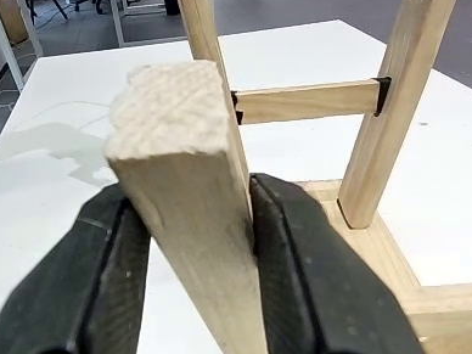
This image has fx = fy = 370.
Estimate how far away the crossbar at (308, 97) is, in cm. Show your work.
Actual size ≈ 1.8 cm
Opposite edges: (307, 85), (310, 118)
Apparent size = √((310 - 307)² + (118 - 85)²) = 33 px
Depth = focal length × actual size / apparent size = 370 × 1.8 / 33 = 20.2 cm
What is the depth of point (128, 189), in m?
0.07
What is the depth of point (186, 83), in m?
0.08
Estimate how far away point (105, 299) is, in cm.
6.1
